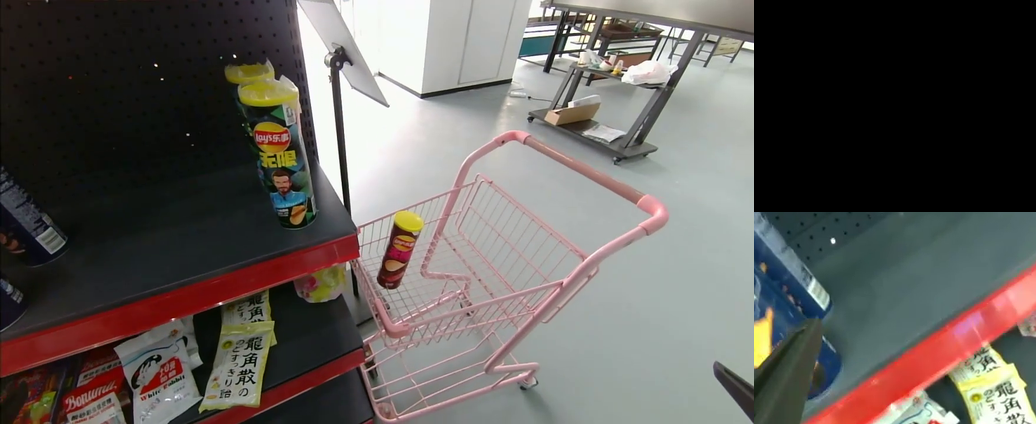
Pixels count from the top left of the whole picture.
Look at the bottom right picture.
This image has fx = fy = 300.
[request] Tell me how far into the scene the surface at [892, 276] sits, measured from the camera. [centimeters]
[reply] Roughly 37.8 centimeters.
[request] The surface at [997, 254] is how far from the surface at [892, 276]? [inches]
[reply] About 5.2 inches.
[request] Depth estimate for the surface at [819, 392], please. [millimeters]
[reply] The camera is 282 millimeters from the surface at [819, 392].
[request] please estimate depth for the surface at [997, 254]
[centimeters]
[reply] The camera is 31.0 centimeters from the surface at [997, 254].
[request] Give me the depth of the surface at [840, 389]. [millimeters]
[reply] The camera is 284 millimeters from the surface at [840, 389].
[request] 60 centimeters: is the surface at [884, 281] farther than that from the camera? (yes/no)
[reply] no
